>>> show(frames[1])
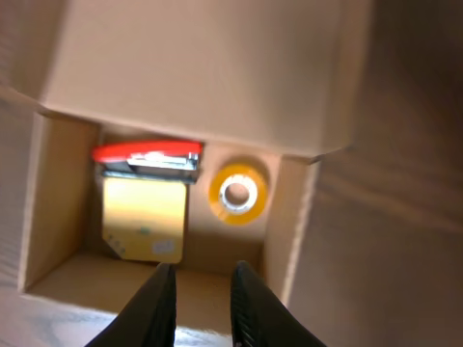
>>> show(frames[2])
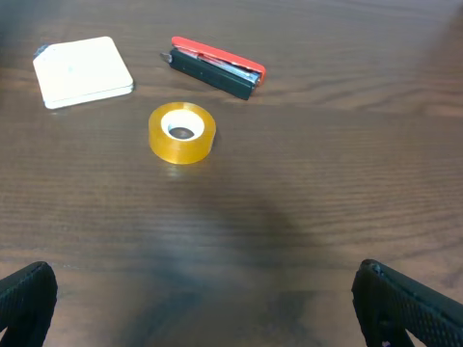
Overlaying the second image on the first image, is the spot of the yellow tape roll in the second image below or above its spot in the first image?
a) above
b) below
a
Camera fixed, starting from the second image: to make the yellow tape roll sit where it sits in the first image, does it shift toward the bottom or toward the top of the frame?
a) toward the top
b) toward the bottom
b
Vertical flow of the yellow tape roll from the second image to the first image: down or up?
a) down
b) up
a
